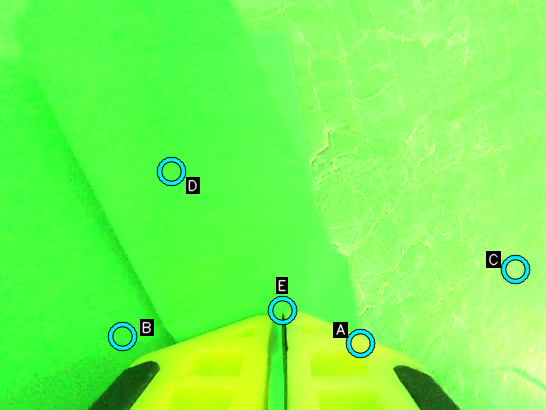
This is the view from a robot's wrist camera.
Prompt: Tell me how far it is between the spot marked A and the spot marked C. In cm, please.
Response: 17.3cm.

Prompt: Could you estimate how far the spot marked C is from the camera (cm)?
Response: 19.3cm.

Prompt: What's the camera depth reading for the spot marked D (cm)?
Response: 6.9cm.

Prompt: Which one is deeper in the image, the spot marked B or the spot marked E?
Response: The spot marked E.

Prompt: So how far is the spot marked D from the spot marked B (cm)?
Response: 3.6cm.

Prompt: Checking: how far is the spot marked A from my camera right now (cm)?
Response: 7.1cm.

